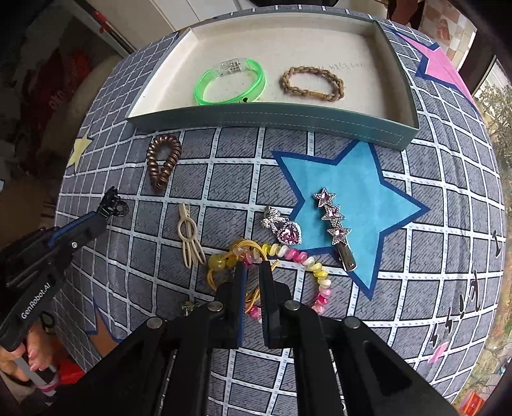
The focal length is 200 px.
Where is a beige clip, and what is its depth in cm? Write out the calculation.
Location: (192, 252)
Opposite edges: (178, 204), (195, 263)
Size in the image = sqrt((195 - 178)**2 + (263 - 204)**2) = 61 px
True size ~ 5.2 cm
Depth = focal length * true size / size in the image = 200 * 5.2 / 61 = 17.0 cm
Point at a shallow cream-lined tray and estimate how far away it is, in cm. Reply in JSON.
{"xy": [377, 111], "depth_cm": 13.2}
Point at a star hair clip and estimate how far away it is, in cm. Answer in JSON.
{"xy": [338, 231], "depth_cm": 12.4}
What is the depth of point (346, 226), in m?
0.13
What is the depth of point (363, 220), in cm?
12.8
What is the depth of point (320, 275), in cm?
12.9
